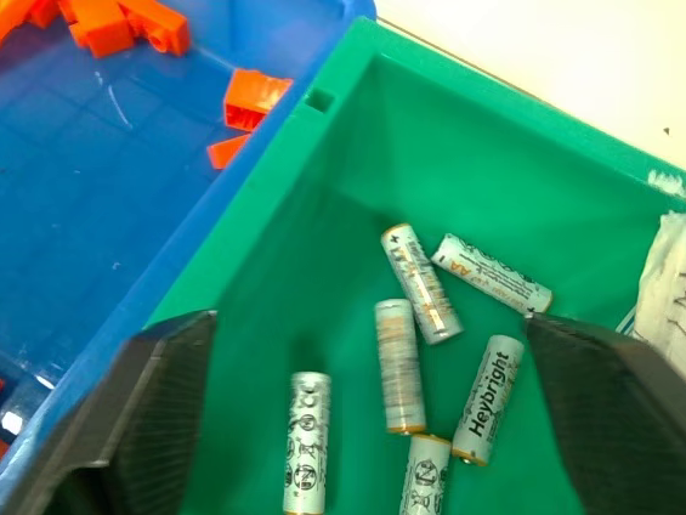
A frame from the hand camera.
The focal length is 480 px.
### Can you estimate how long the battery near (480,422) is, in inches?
1.9

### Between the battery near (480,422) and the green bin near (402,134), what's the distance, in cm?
10.5

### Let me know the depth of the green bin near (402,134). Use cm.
15.9

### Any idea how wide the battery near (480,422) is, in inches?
0.5

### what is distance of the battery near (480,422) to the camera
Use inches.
6.8

